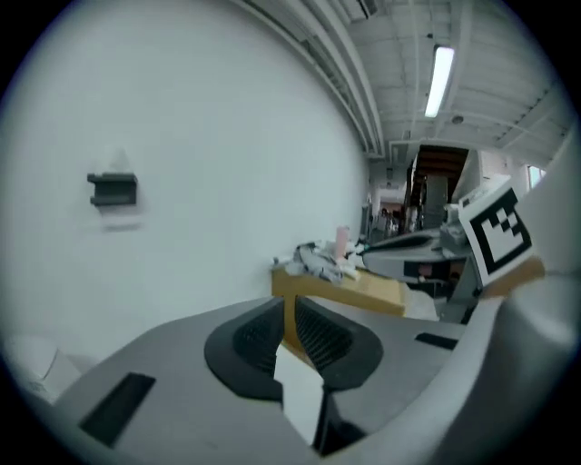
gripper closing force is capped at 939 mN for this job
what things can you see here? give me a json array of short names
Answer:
["white wall", "black gripper fingers", "grey surface", "dark wall-mounted box", "yellow-brown box-like object", "black and white square marker", "ceiling light", "ceiling pipes"]
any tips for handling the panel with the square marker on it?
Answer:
hold it by the edges, keep the pattern uncovered
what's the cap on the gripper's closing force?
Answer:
the closing force is capped at 939 mN.
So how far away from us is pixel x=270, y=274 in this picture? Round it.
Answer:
~97 centimeters
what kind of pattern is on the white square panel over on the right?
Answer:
it has a blocky black and white pattern, like a fiducial marker.
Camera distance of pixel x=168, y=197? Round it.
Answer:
~44 centimeters
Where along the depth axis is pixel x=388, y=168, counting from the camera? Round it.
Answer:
~370 centimeters
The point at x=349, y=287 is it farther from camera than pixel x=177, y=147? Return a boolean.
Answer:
true
